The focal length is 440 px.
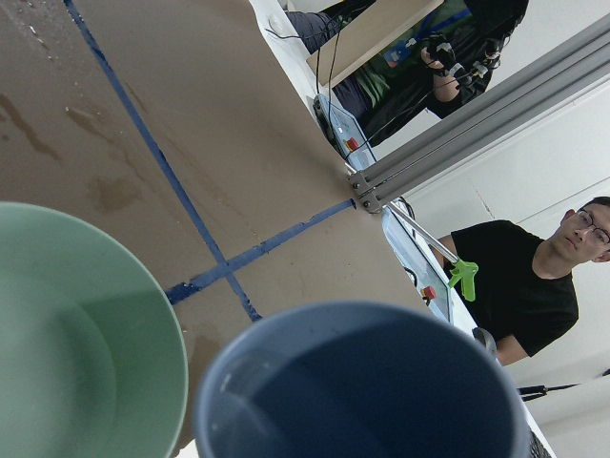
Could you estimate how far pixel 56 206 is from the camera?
0.793 ft

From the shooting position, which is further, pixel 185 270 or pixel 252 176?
pixel 252 176

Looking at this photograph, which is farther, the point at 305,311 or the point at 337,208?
the point at 337,208

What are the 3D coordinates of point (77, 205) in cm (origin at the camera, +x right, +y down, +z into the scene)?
(-13.1, -1.3, 25.3)

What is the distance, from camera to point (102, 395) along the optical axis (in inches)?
7.80

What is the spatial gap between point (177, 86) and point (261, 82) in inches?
8.04

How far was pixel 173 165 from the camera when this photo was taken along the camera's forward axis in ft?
1.134

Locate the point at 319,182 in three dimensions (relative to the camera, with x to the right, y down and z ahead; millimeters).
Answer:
(18, -59, 580)

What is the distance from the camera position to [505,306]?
1.518m

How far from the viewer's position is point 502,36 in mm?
1155

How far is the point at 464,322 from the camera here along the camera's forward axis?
4.066 feet

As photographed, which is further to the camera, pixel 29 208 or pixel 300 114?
pixel 300 114

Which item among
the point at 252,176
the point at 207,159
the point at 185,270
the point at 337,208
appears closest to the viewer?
the point at 185,270

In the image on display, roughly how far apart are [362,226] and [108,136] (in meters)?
0.395

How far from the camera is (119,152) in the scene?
0.303 meters

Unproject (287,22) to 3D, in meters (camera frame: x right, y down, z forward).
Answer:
(-0.057, -0.623, 1.340)

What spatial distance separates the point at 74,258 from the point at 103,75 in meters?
0.194

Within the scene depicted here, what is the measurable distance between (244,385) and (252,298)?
161 mm

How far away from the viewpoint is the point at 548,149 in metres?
2.279

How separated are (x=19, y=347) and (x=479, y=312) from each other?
5.153 feet

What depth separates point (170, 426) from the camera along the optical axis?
7.03 inches

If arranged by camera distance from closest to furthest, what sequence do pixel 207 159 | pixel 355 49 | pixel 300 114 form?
pixel 207 159, pixel 300 114, pixel 355 49

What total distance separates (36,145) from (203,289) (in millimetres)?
132
